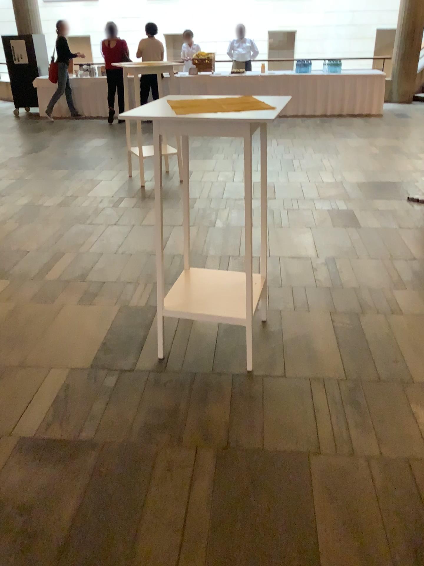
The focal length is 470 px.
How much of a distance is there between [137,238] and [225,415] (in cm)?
205

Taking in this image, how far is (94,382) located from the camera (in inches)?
88.6

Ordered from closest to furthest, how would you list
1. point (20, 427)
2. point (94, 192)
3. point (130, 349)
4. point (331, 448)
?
1. point (331, 448)
2. point (20, 427)
3. point (130, 349)
4. point (94, 192)

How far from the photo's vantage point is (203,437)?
1.92 meters

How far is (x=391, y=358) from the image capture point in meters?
2.38

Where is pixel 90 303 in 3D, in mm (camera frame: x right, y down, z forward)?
(-755, 133, 2900)

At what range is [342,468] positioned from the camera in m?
1.77

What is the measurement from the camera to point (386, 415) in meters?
2.02

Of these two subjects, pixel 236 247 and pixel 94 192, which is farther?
pixel 94 192

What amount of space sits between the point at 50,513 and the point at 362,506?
3.54 feet

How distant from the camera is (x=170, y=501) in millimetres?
1658

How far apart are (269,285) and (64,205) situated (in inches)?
96.3

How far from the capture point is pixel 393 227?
12.8ft

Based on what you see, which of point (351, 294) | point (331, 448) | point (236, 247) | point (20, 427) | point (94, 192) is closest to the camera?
point (331, 448)

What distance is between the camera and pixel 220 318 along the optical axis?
2.23m

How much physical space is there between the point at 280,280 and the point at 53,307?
4.77 ft

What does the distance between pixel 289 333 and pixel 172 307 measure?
27.0 inches

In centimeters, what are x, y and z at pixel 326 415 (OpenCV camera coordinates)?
(49, 58, 202)

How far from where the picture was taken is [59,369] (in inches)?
92.4

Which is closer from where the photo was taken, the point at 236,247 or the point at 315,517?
the point at 315,517

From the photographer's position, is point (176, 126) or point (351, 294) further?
point (351, 294)

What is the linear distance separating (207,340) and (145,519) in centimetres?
107

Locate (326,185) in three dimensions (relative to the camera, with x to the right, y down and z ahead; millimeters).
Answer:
(1198, -1004, 4938)
